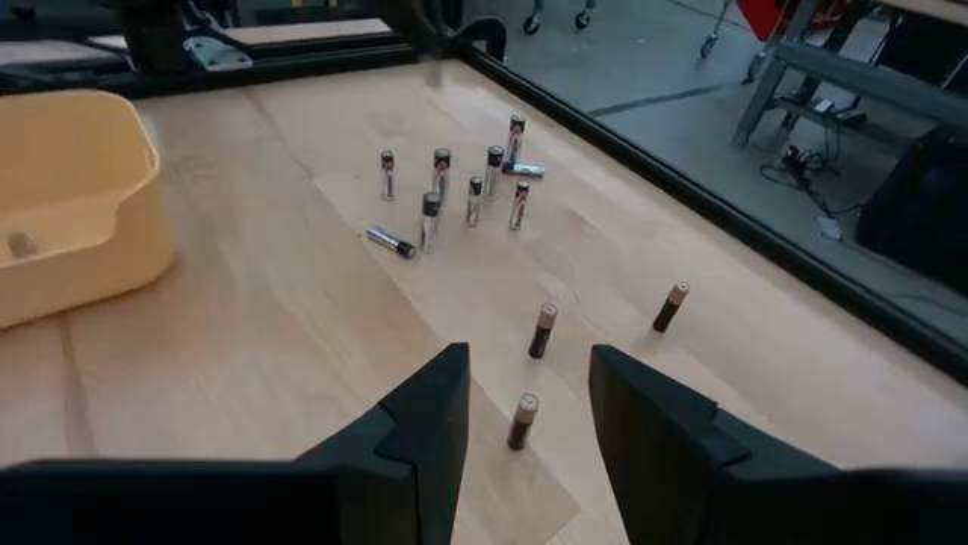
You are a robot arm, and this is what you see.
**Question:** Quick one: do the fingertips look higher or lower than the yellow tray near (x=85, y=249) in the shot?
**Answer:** The fingertips are lower in the shot.

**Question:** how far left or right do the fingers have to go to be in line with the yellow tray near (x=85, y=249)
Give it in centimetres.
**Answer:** The off-center distance of the yellow tray near (x=85, y=249) from the gripper centerline is 23.9 centimetres left.

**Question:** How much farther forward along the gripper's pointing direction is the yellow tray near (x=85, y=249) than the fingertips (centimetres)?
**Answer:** Looking down the gripper's axis, the fingertips are behind the yellow tray near (x=85, y=249) by 16.7 centimetres.

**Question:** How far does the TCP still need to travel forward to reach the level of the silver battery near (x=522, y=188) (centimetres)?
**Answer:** The forward distance from the fingertips along the approach axis to the silver battery near (x=522, y=188) is 29.4 centimetres.

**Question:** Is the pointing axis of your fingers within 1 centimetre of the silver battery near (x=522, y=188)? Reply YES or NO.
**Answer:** NO

